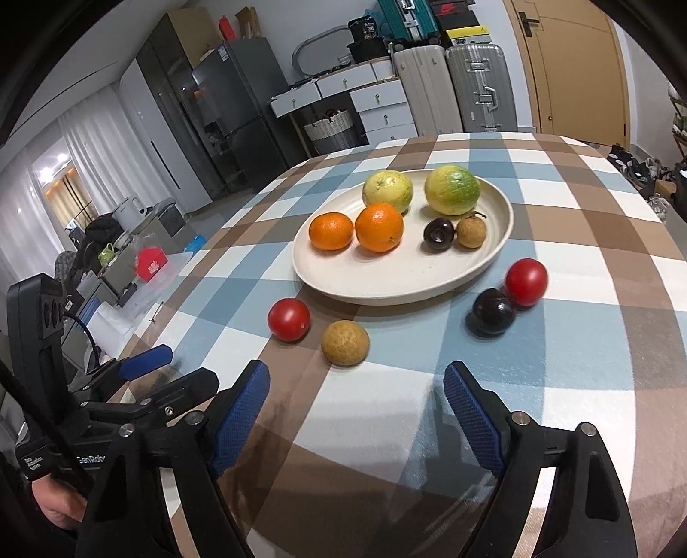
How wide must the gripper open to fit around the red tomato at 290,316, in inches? A gripper closing on the red tomato at 290,316 needs an opening of about 1.2 inches.
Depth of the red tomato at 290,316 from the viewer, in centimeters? Seen from the camera, the red tomato at 290,316 lies at a depth of 17.9 centimeters.
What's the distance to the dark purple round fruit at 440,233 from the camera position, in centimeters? The depth of the dark purple round fruit at 440,233 is 19.0 centimeters.
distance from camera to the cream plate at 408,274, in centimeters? The distance between the lens and the cream plate at 408,274 is 19.9 centimeters.
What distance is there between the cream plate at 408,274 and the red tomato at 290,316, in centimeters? The cream plate at 408,274 and the red tomato at 290,316 sit about 9.4 centimeters from each other.
